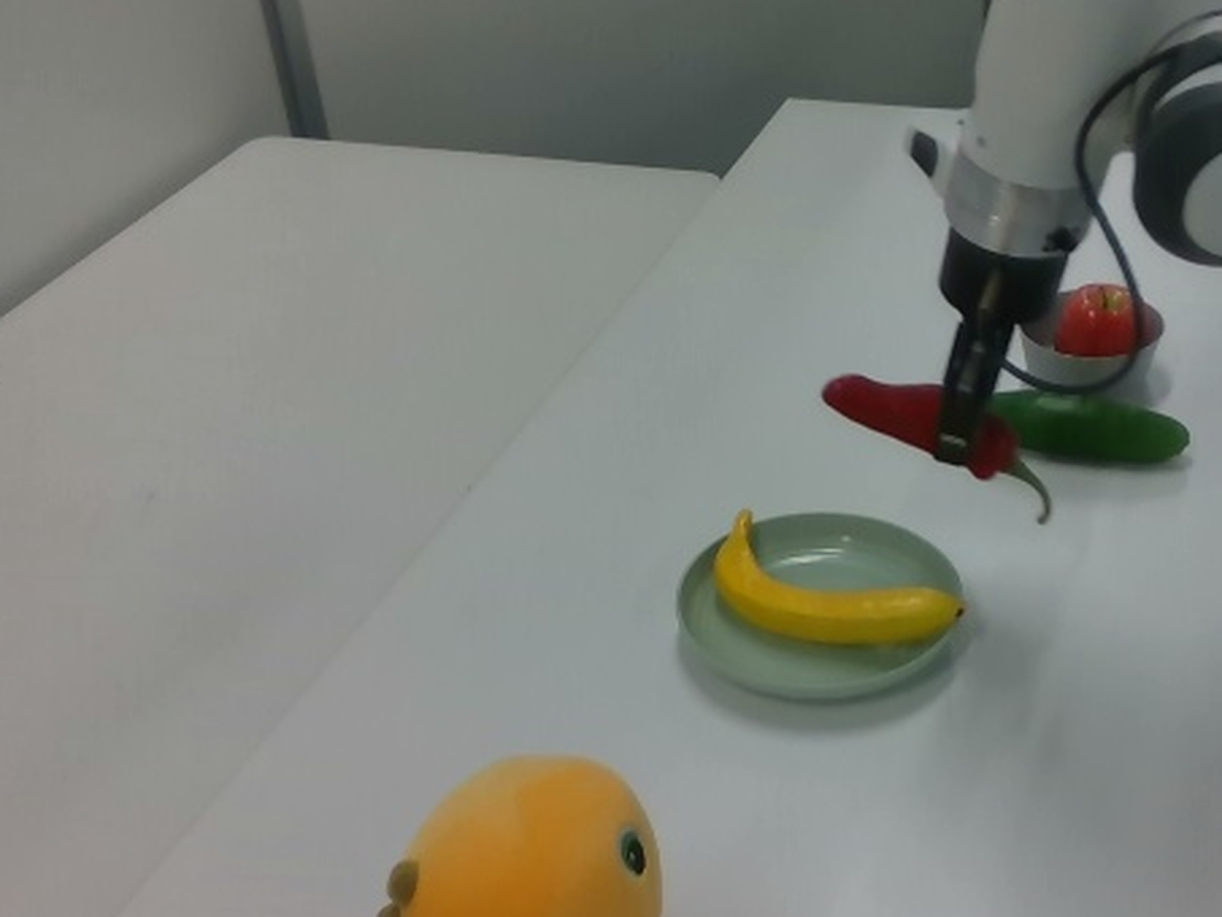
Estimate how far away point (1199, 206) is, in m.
0.83
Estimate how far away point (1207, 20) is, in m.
0.87
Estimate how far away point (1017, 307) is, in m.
0.99
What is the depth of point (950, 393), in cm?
101.3
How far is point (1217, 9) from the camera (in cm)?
87.3
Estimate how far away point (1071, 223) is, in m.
0.95
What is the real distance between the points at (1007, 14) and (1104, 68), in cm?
5.9
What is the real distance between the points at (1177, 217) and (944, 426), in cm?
24.7
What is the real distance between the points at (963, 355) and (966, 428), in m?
0.05
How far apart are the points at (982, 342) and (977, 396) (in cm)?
3.6
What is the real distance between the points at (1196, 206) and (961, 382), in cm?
21.1
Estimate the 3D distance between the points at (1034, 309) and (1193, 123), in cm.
19.7
